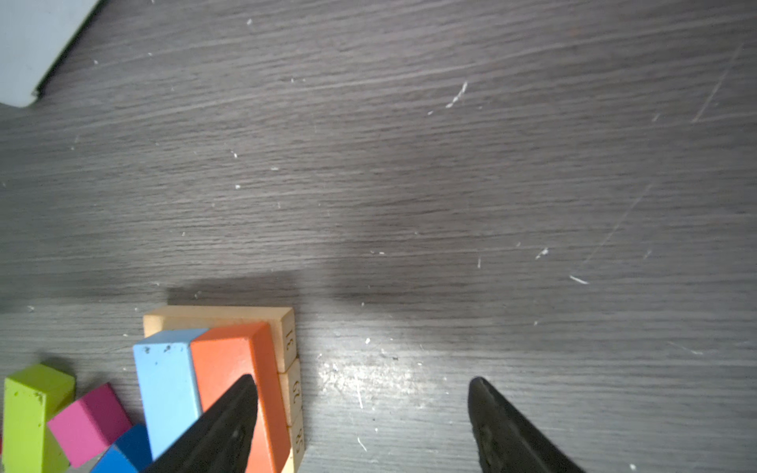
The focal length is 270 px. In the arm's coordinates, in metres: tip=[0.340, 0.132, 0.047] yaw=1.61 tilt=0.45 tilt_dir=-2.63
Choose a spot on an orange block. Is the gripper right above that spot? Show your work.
Orange block: pixel (232, 350)
Spot straight below the gripper: (378, 342)
Gap right in the picture ≈ -0.057 m
Gap up in the picture ≈ 0.005 m (measured parallel to the ground, though from here the point appears below the landing spot)
Picture right, in the arm's axes = (cos(yaw), sin(yaw)) = (cos(1.61), sin(1.61)) = (-0.039, 0.999)
Picture up, in the arm's axes = (-sin(yaw), cos(yaw)) = (-0.999, -0.039)
Move = gap right × picture right + gap up × picture up = -0.057 × (-0.039, 0.999) + 0.005 × (-0.999, -0.039) = (-0.003, -0.057) m
Target = tip + move = (0.340, 0.132) + (-0.003, -0.057) = (0.337, 0.075) m
Distance to move = √((-0.003)² + (-0.057)²) = 0.057 m
Lined up (within 0.02 m)? 0.057 ≥ 0.02, so no
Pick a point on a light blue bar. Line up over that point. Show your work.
Light blue bar: pixel (172, 406)
Spot straight below the gripper: (378, 342)
Gap right in the picture ≈ -0.089 m
Gap up in the picture ≈ -0.023 m
Picture right, in the arm's axes = (cos(yaw), sin(yaw)) = (cos(1.61), sin(1.61)) = (-0.039, 0.999)
Picture up, in the arm's axes = (-sin(yaw), cos(yaw)) = (-0.999, -0.039)
Move = gap right × picture right + gap up × picture up = -0.089 × (-0.039, 0.999) + (-0.023) × (-0.999, -0.039) = (0.026, -0.088) m
Target = tip + move = (0.340, 0.132) + (0.026, -0.088) = (0.366, 0.044) m
Distance to move = √(0.026² + (-0.088)²) = 0.092 m
Lined up already (within 0.02 m)? 0.092 ≥ 0.02, so no
